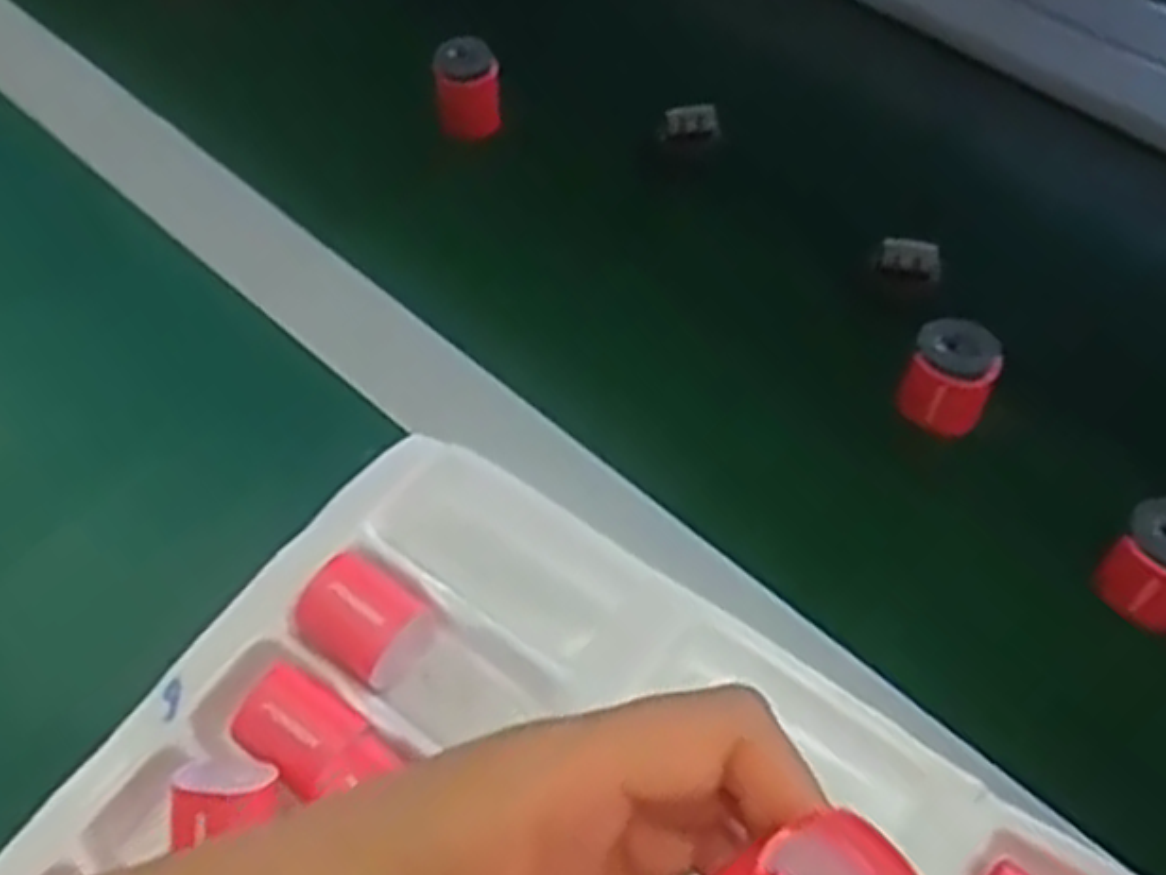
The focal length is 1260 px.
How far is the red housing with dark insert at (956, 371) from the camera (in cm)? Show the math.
Endpoints: (973, 322), (929, 434)
True size ≈ 4.6 cm
Apparent size = √((973 − 929)² + (434 − 322)²) = 120 px
Depth = focal length × true size / apparent size = 1260 × 4.6 / 120 = 48.3 cm
